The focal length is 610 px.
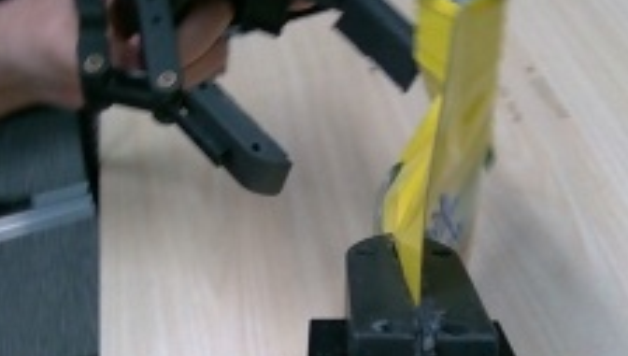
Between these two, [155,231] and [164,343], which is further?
[155,231]

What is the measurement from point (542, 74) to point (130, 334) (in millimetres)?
294

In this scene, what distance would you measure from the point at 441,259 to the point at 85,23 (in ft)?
0.526

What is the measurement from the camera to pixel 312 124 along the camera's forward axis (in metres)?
0.399

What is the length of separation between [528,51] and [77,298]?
97.4cm

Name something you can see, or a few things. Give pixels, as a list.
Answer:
- pouch (438,124)

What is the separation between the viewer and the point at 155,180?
1.283 feet

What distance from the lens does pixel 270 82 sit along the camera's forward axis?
433 mm

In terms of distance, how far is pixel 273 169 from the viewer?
0.197 metres

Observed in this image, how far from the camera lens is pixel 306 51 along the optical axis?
449mm

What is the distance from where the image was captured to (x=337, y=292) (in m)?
0.317

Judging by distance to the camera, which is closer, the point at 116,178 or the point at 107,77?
the point at 107,77

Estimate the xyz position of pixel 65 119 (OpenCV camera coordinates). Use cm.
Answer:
(-57.8, -13.4, 146.2)

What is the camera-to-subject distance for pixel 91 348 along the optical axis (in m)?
1.050

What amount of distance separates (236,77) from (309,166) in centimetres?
10.7

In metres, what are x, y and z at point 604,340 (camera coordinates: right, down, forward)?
(0.135, 0.076, 0.272)

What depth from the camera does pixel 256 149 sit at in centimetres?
19.8

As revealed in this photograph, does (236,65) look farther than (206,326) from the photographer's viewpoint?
Yes
